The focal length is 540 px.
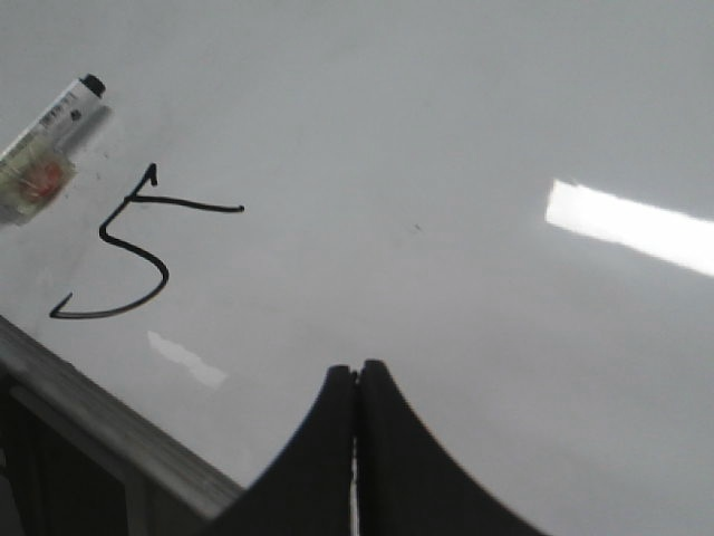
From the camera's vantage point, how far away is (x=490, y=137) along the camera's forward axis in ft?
0.870

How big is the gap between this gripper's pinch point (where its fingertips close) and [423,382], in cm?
12.1

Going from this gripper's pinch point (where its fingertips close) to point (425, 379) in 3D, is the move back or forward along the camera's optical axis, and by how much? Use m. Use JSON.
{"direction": "forward", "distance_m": 0.116}

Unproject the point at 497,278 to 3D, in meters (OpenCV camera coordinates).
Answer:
(0.060, 0.010, 0.240)

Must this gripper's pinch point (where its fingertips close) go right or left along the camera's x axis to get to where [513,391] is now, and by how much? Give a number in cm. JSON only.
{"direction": "right", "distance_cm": 6.1}

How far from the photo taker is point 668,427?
20.2cm

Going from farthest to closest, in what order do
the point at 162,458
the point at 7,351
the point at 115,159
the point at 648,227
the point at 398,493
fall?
1. the point at 115,159
2. the point at 7,351
3. the point at 162,458
4. the point at 648,227
5. the point at 398,493

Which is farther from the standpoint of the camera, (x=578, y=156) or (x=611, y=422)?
(x=578, y=156)

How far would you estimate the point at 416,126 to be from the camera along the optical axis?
0.279m

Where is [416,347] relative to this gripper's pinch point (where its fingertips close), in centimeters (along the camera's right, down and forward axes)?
(2.4, 0.8, 12.2)

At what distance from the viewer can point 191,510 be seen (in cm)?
23.6

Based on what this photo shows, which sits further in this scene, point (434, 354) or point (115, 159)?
point (115, 159)

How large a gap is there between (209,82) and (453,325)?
21.2cm

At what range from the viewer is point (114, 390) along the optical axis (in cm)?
27.4

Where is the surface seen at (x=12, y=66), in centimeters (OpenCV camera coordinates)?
(-24.9, -13.5, 39.3)

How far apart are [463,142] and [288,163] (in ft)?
0.306

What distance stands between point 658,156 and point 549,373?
0.348 feet

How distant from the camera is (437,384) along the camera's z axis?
0.232m

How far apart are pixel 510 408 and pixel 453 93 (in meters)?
0.157

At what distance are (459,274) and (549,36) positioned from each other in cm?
13.2

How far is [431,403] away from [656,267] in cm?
10.7

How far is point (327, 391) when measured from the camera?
9.9cm

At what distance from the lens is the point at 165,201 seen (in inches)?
12.15

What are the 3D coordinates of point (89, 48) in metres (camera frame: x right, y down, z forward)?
(-0.185, -0.141, 0.376)

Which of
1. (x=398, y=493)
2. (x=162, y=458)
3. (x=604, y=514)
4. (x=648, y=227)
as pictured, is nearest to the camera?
(x=398, y=493)

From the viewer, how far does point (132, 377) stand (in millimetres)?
274

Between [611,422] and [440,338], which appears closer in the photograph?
[611,422]
